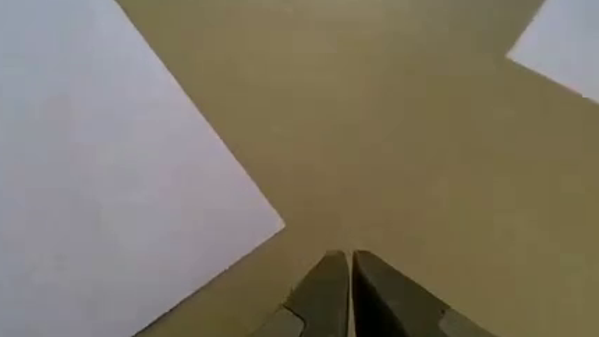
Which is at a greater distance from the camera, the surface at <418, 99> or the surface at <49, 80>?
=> surface at <418, 99>
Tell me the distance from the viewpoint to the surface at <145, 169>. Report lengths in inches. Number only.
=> 5.3
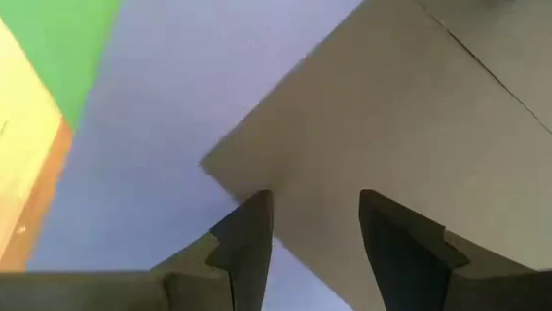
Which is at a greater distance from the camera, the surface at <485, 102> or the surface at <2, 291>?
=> surface at <485, 102>
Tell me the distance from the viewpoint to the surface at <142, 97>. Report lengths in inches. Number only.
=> 4.0
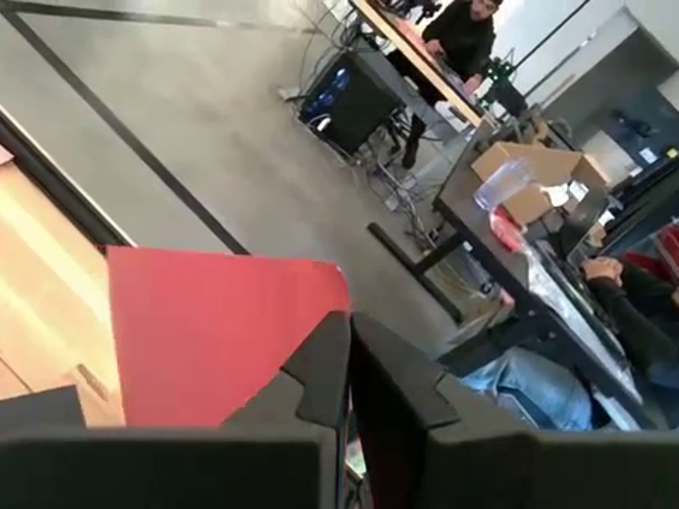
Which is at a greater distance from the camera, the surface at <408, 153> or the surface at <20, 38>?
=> surface at <408, 153>
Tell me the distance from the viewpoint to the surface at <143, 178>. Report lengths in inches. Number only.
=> 76.0
